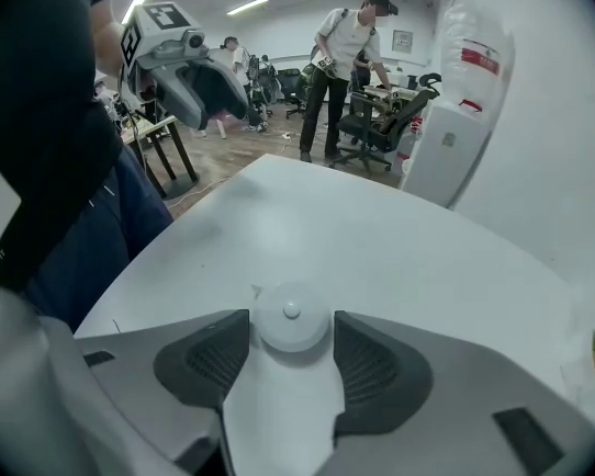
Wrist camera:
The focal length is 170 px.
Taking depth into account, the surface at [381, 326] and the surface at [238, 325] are 83 mm apart.
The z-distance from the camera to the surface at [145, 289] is 126 mm.
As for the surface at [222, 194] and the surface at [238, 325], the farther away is the surface at [222, 194].
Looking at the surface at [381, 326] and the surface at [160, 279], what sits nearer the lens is the surface at [381, 326].
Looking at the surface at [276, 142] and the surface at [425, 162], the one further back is the surface at [276, 142].
